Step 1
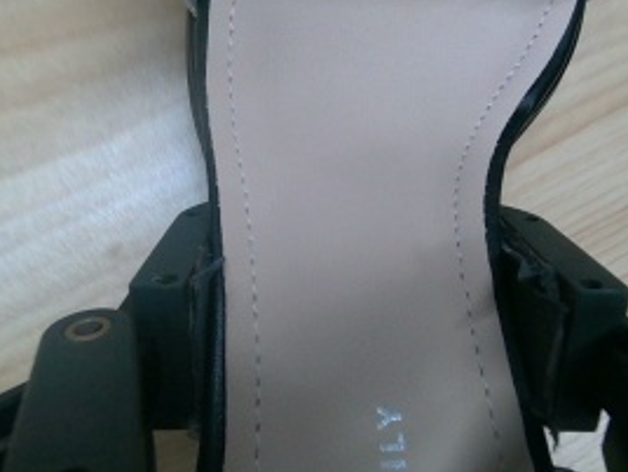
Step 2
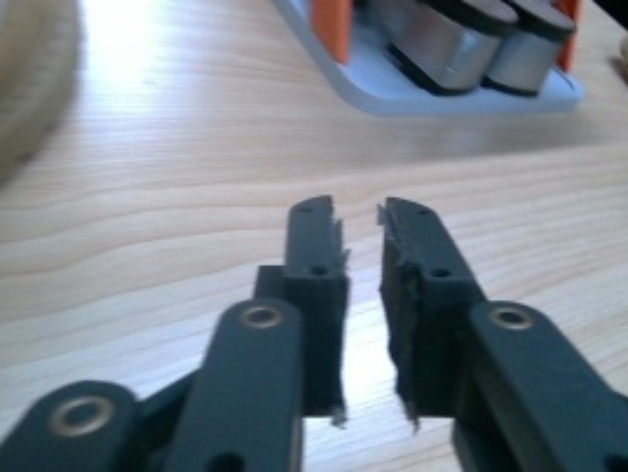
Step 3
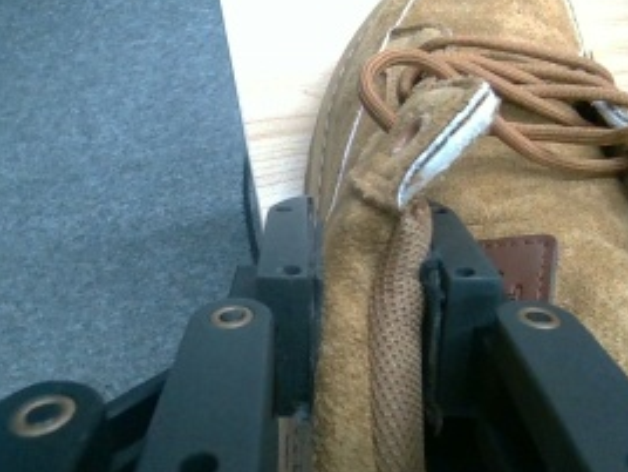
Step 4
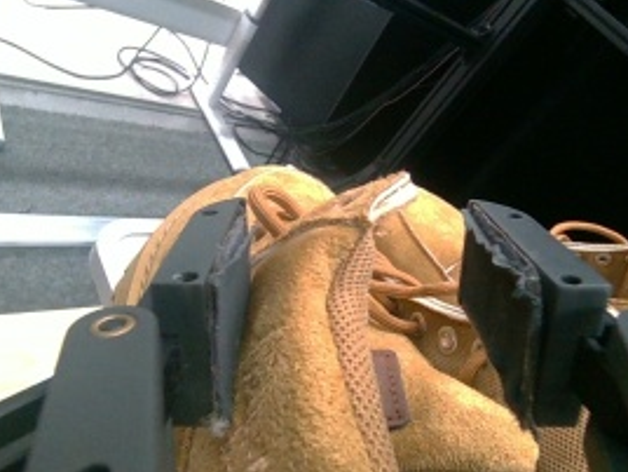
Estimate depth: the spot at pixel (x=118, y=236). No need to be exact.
0.26 m.

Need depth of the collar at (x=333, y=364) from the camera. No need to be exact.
0.08 m.

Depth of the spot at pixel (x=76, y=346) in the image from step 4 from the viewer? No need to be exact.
0.07 m.

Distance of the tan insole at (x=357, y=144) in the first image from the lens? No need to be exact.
0.09 m.

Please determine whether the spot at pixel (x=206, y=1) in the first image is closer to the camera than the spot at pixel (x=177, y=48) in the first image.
Yes.

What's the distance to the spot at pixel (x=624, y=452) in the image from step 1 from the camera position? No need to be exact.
0.07 m.

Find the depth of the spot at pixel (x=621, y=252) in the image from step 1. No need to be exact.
0.14 m.

